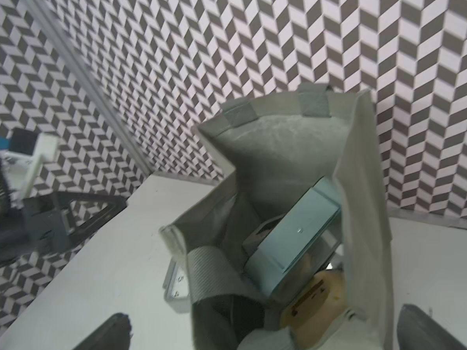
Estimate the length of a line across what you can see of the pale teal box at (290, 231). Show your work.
Actual span ≈ 4.0 cm
Edges: (279, 222), (309, 247)
Apparent span = √((309 - 279)² + (247 - 222)²) = 39 px
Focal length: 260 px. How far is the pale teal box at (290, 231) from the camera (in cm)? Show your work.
Distance from the camera = focal length × actual span / apparent span = 260 × 4.0 / 39 = 26.7 cm
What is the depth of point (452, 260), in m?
0.442
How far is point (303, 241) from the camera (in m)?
0.277
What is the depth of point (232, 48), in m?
0.466
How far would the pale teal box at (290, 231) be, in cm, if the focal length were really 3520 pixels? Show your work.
Distance from the camera = focal length × actual span / apparent span = 3520 × 4.0 / 39 = 361.0 cm
